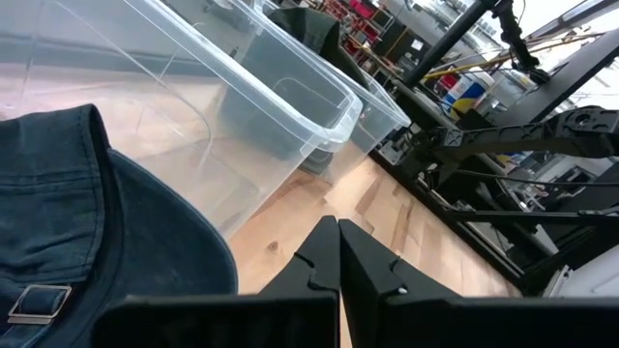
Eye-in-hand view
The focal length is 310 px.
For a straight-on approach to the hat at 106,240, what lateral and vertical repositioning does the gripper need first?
left by 13.4 cm / down by 4.4 cm
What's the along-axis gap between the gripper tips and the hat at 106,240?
6.5 cm
